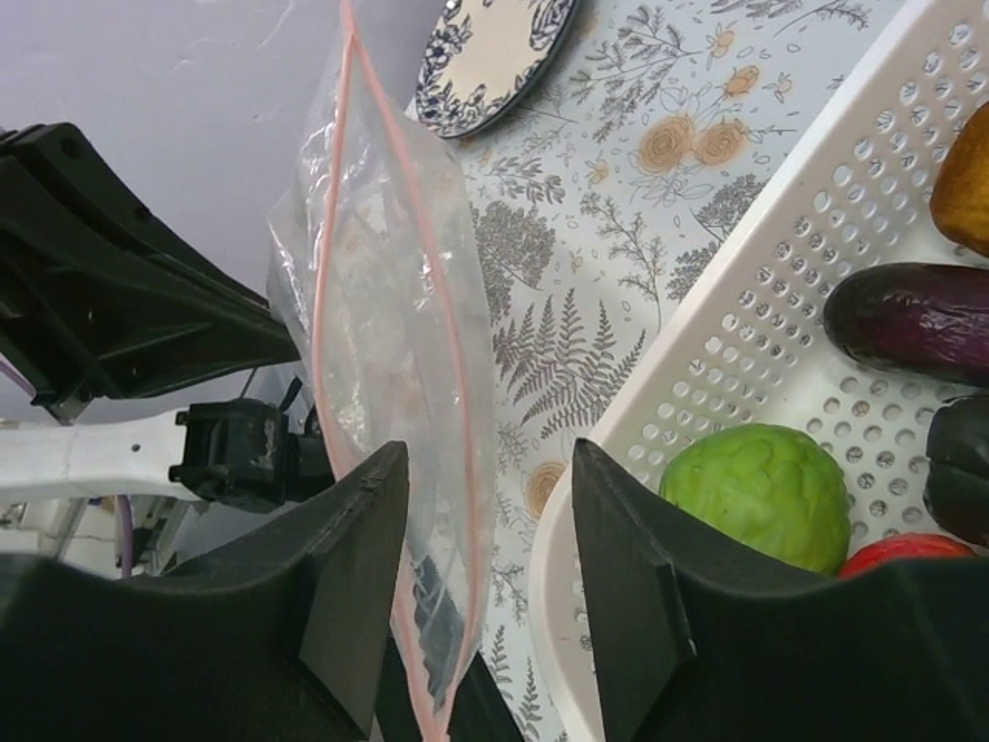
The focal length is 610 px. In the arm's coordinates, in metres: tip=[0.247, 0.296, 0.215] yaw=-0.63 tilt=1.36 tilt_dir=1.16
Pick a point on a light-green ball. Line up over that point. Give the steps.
Light-green ball: pixel (768, 492)
Going straight down, the gripper lands at: (722, 517)
Error right in the picture ≈ 0.016 m
Error up in the picture ≈ 0.008 m
Picture right, in the arm's axes = (cos(yaw), sin(yaw)) = (cos(-0.63), sin(-0.63)) = (0.808, -0.589)
Picture up, in the arm's axes = (-sin(yaw), cos(yaw)) = (0.589, 0.808)
Move = error right · picture right + error up · picture up = 0.016 · (0.808, -0.589) + 0.008 · (0.589, 0.808) = (0.018, -0.003) m
Goal = tip + move = (0.247, 0.296) + (0.018, -0.003) = (0.265, 0.293) m
Length of the move = √(0.018² + (-0.003)²) = 0.018 m
Already lined up (within 0.02 m)? 0.018 < 0.02, so yes
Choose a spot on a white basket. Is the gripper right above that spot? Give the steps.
White basket: pixel (773, 309)
Going straight down, the gripper lands at: (722, 517)
Error right in the picture ≈ 0.025 m
Error up in the picture ≈ 0.088 m
Picture right, in the arm's axes = (cos(yaw), sin(yaw)) = (cos(-0.63), sin(-0.63)) = (0.808, -0.589)
Picture up, in the arm's axes = (-sin(yaw), cos(yaw)) = (0.589, 0.808)
Move = error right · picture right + error up · picture up = 0.025 · (0.808, -0.589) + 0.088 · (0.589, 0.808) = (0.072, 0.056) m
Goal = tip + move = (0.247, 0.296) + (0.072, 0.056) = (0.319, 0.352) m
Length of the move = √(0.072² + 0.056²) = 0.091 m
Lined up (within 0.02 m)? 0.091 ≥ 0.02, so no
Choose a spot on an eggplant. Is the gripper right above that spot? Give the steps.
Eggplant: pixel (912, 322)
Going straight down, the gripper lands at: (722, 517)
Error right in the picture ≈ 0.071 m
Error up in the picture ≈ 0.065 m
Picture right, in the arm's axes = (cos(yaw), sin(yaw)) = (cos(-0.63), sin(-0.63)) = (0.808, -0.589)
Picture up, in the arm's axes = (-sin(yaw), cos(yaw)) = (0.589, 0.808)
Move = error right · picture right + error up · picture up = 0.071 · (0.808, -0.589) + 0.065 · (0.589, 0.808) = (0.096, 0.011) m
Goal = tip + move = (0.247, 0.296) + (0.096, 0.011) = (0.343, 0.307) m
Length of the move = √(0.096² + 0.011²) = 0.097 m
Lined up (within 0.02 m)? 0.097 ≥ 0.02, so no
